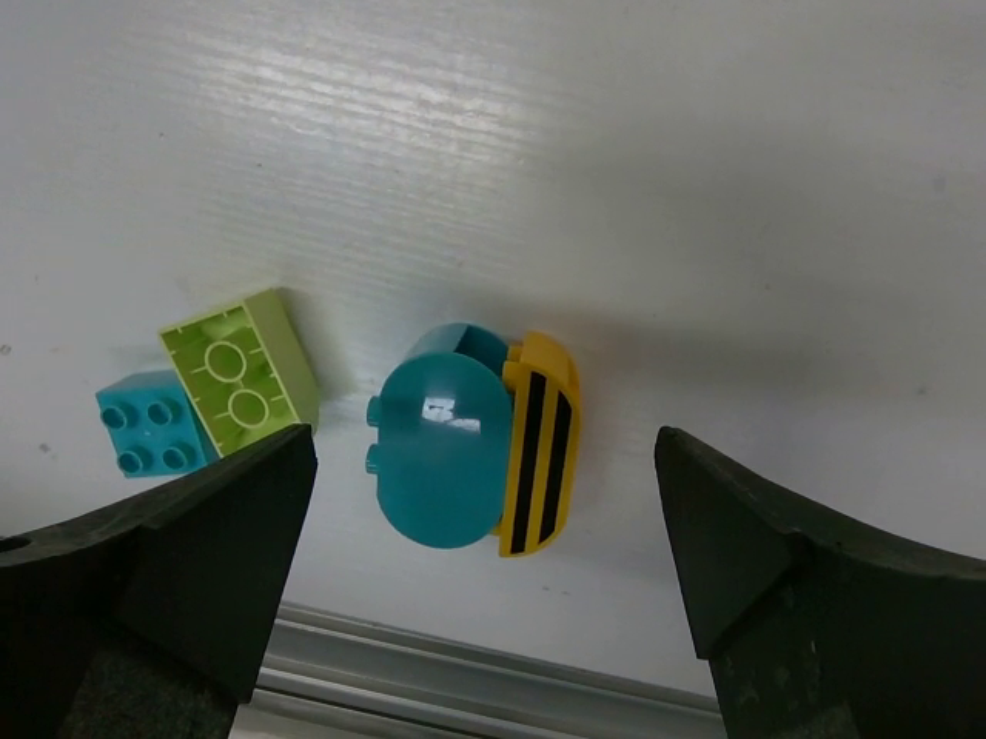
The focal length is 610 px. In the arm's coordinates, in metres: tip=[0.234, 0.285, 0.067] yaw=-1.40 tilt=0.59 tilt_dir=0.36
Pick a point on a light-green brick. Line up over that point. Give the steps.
Light-green brick: pixel (239, 370)
Going straight down, the gripper lands at: (494, 414)
Error right in the picture ≈ -0.080 m
Error up in the picture ≈ 0.008 m
Picture right, in the arm's axes = (cos(yaw), sin(yaw)) = (cos(-1.40), sin(-1.40)) = (0.170, -0.985)
Picture up, in the arm's axes = (-sin(yaw), cos(yaw)) = (0.985, 0.170)
Move = error right · picture right + error up · picture up = -0.080 · (0.170, -0.985) + 0.008 · (0.985, 0.170) = (-0.006, 0.080) m
Target = tip + move = (0.234, 0.285) + (-0.006, 0.080) = (0.228, 0.365) m
Length of the move = √((-0.006)² + 0.080²) = 0.080 m
Lined up before the move (within 0.02 m)? 0.080 ≥ 0.02, so no
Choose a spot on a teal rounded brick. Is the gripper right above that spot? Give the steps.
Teal rounded brick: pixel (439, 462)
Going straight down, the gripper lands at: (494, 414)
Error right in the picture ≈ -0.016 m
Error up in the picture ≈ -0.016 m
Picture right, in the arm's axes = (cos(yaw), sin(yaw)) = (cos(-1.40), sin(-1.40)) = (0.170, -0.985)
Picture up, in the arm's axes = (-sin(yaw), cos(yaw)) = (0.985, 0.170)
Move = error right · picture right + error up · picture up = -0.016 · (0.170, -0.985) + (-0.016) · (0.985, 0.170) = (-0.018, 0.013) m
Target = tip + move = (0.234, 0.285) + (-0.018, 0.013) = (0.216, 0.298) m
Length of the move = √((-0.018)² + 0.013²) = 0.022 m
Lined up (within 0.02 m)? 0.022 ≥ 0.02, so no
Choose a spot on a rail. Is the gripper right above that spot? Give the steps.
Rail: pixel (401, 647)
Going straight down, the gripper lands at: (494, 414)
Error right in the picture ≈ -0.045 m
Error up in the picture ≈ -0.117 m
Picture right, in the arm's axes = (cos(yaw), sin(yaw)) = (cos(-1.40), sin(-1.40)) = (0.170, -0.985)
Picture up, in the arm's axes = (-sin(yaw), cos(yaw)) = (0.985, 0.170)
Move = error right · picture right + error up · picture up = -0.045 · (0.170, -0.985) + (-0.117) · (0.985, 0.170) = (-0.123, 0.024) m
Target = tip + move = (0.234, 0.285) + (-0.123, 0.024) = (0.111, 0.309) m
Length of the move = √((-0.123)² + 0.024²) = 0.125 m
Lined up (within 0.02 m)? 0.125 ≥ 0.02, so no
